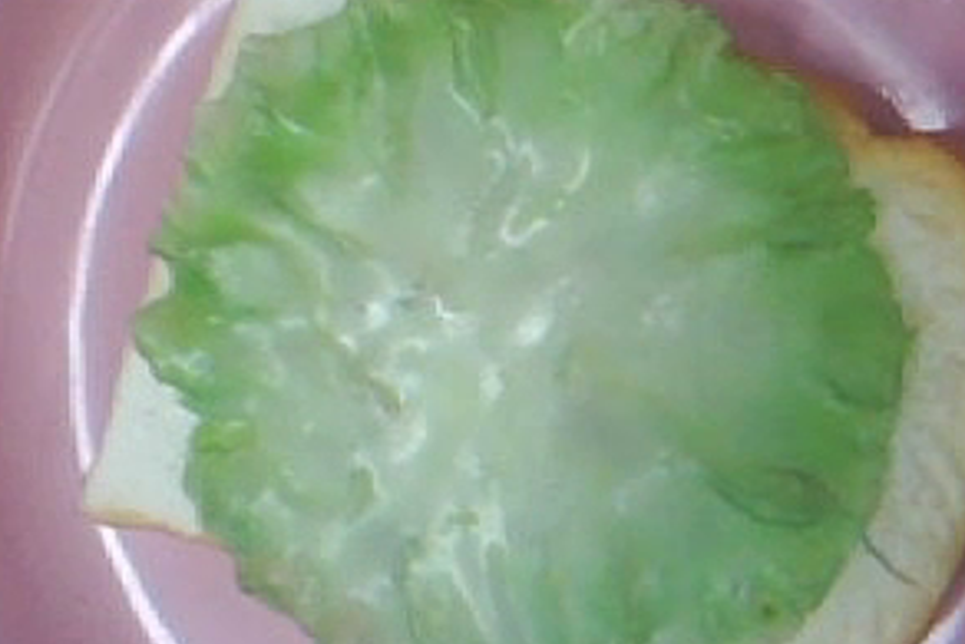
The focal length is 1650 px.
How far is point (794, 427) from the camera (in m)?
0.226
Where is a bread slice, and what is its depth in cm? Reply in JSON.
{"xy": [950, 242], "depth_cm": 22.2}
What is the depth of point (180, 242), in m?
0.258
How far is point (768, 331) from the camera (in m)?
0.227
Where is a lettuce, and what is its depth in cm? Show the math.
Pixel: (530, 335)
Edge pixels: (162, 222), (884, 470)
Size in pixels = sqrt((884 - 162)^2 + (470 - 222)^2) = 763 px
Physical size: about 11.2 cm
Distance = focal length * physical size / size in pixels = 1650 * 11.2 / 763 = 24.2 cm
